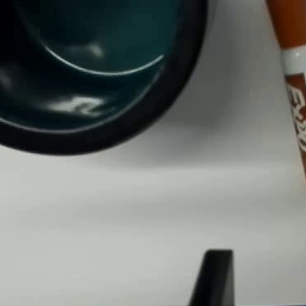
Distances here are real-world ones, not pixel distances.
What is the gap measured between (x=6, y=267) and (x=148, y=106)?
0.170 metres

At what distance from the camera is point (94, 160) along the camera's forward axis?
0.309 m

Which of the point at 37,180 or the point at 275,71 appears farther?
the point at 37,180

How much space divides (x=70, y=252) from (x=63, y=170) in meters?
0.045

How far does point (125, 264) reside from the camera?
0.325m

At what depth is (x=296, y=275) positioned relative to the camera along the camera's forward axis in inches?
12.21

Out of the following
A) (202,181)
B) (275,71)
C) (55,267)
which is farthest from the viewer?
(55,267)

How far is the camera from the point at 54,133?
212mm

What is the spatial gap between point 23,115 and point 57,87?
40 mm

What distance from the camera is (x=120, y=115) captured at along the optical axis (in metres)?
0.207

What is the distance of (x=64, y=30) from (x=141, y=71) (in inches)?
1.44

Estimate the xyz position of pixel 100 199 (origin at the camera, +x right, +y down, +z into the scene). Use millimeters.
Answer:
(-26, 24, 315)

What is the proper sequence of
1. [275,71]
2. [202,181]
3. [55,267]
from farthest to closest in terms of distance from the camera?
1. [55,267]
2. [202,181]
3. [275,71]

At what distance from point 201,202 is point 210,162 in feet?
0.073

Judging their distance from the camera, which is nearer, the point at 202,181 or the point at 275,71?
the point at 275,71

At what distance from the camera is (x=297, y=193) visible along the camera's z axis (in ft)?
0.973

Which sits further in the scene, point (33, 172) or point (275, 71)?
point (33, 172)

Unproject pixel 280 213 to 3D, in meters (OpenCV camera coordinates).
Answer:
(0.065, 0.030, 0.301)

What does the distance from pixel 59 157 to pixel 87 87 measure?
55mm

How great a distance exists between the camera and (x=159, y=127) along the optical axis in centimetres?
29.8

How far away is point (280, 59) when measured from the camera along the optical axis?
0.913ft

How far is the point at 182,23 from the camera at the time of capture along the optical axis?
0.190 m

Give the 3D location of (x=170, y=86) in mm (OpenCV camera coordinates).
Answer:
(6, -21, 200)
